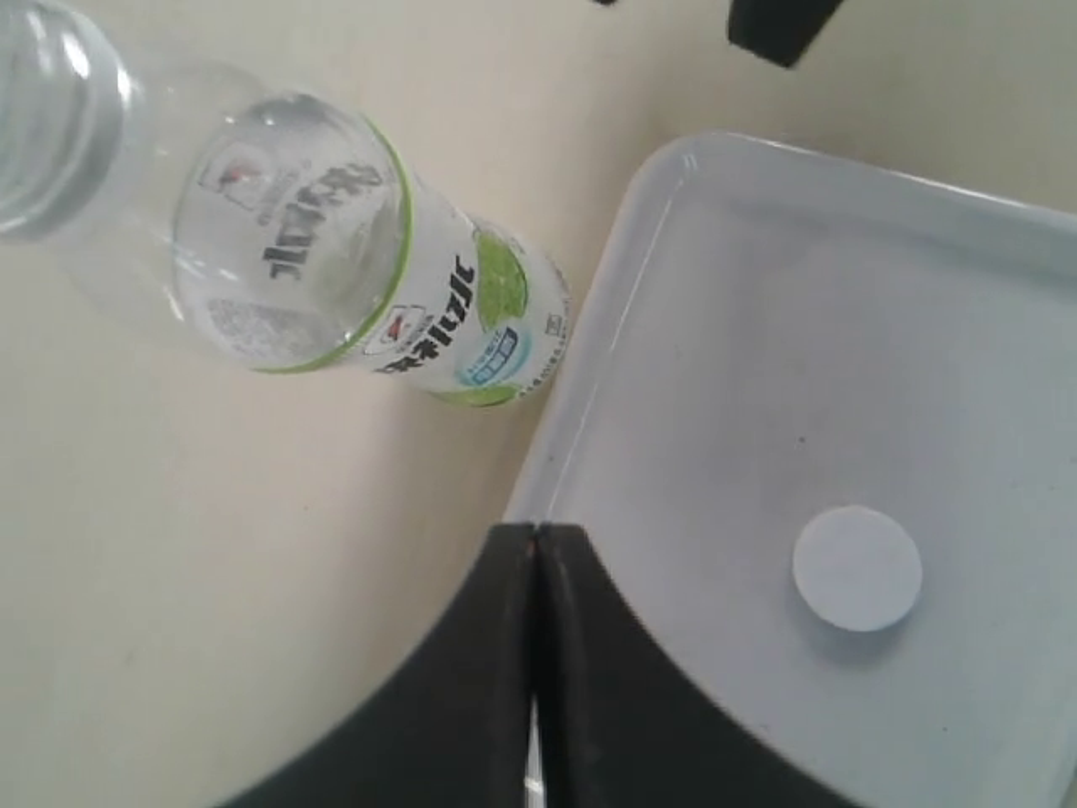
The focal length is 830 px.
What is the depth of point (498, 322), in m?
0.254
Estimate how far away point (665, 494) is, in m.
0.305
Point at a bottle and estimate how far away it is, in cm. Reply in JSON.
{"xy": [241, 214], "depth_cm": 15.4}
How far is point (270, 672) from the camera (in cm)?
34.8
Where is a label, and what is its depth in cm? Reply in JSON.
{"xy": [320, 260], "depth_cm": 17.1}
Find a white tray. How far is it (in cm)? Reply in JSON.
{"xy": [813, 335], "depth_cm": 29.6}
